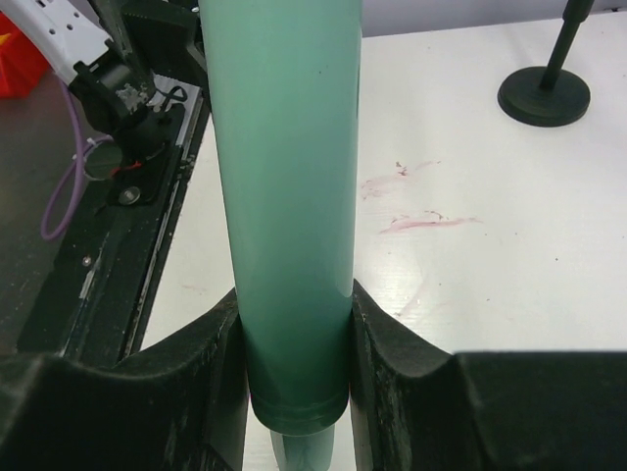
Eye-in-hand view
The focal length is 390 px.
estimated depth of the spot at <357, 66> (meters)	0.08
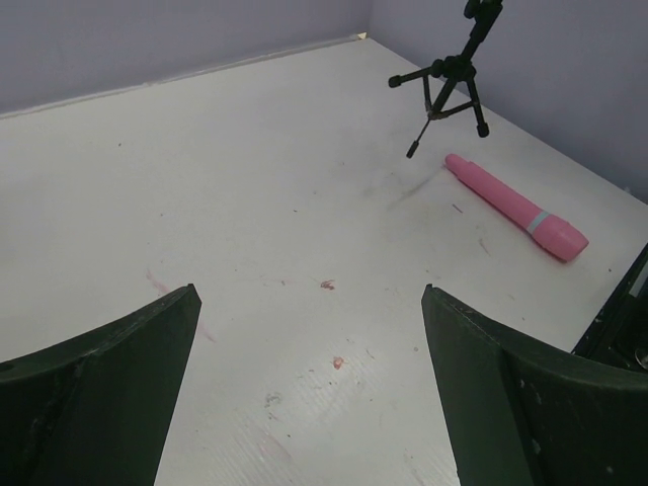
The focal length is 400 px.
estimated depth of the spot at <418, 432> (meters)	0.36
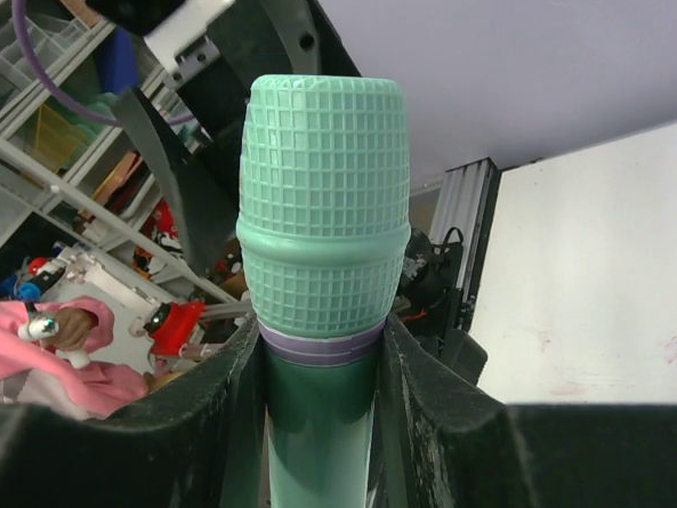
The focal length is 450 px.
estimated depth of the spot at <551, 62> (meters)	0.64
